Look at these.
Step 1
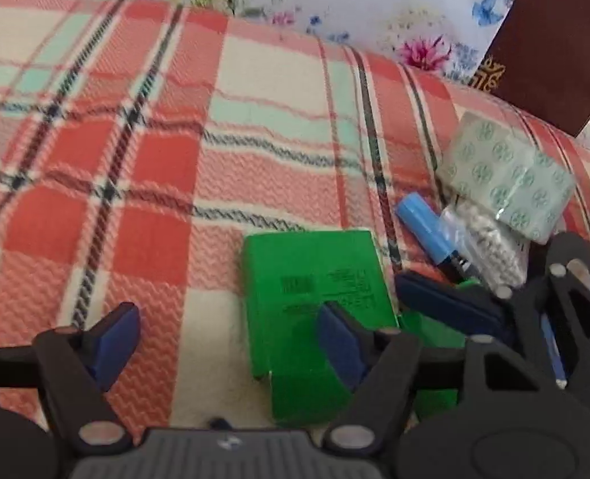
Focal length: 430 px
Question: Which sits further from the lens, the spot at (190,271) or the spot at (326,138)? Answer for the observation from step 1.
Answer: The spot at (326,138)

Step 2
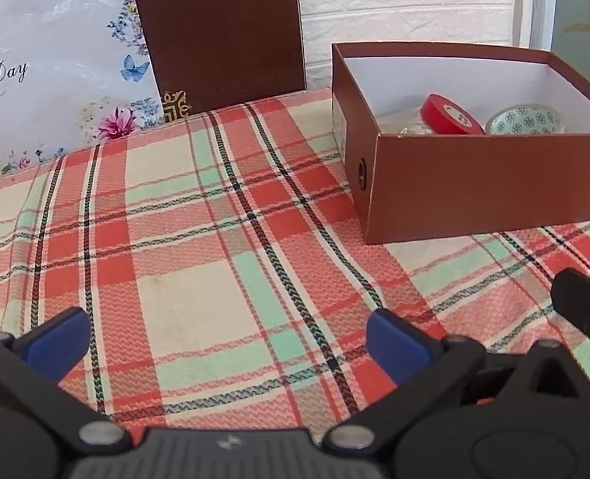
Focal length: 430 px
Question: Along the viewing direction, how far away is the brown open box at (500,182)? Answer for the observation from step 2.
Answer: About 30.3 centimeters

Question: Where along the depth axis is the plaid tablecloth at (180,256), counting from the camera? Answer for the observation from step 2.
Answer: About 33.9 centimeters

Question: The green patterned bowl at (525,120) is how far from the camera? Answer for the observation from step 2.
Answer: About 39.4 centimeters

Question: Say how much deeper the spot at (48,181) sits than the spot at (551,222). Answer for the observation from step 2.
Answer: About 7.8 centimeters

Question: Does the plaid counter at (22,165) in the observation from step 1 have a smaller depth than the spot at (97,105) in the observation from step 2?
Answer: Yes

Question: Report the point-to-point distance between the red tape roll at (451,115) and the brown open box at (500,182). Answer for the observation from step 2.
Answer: About 11.5 centimeters

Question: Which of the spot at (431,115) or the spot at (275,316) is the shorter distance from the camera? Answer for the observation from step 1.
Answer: The spot at (275,316)

